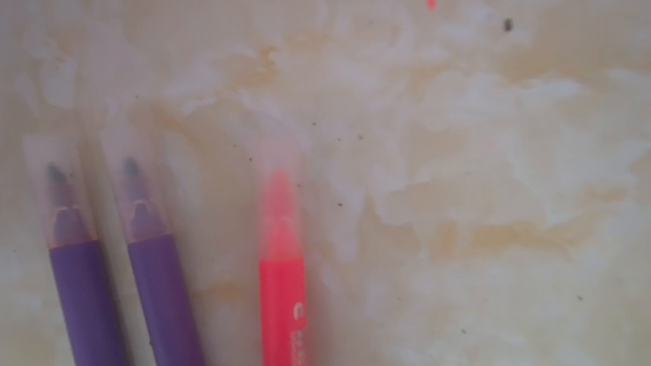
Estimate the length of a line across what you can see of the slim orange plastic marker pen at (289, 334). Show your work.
True span ≈ 1.4 cm
Edge pixels: (262, 335), (305, 334)
Apparent span = √((305 − 262)² + (335 − 334)²) = 43 px
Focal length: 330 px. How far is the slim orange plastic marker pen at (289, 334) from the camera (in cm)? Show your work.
Distance from the camera = focal length × true span ÷ apparent span = 330 × 1.4 ÷ 43 = 10.7 cm
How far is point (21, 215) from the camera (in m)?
0.12
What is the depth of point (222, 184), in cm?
11.7
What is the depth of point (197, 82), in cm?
11.5
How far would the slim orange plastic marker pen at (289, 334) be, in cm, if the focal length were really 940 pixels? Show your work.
Distance from the camera = focal length × true span ÷ apparent span = 940 × 1.4 ÷ 43 = 30.6 cm
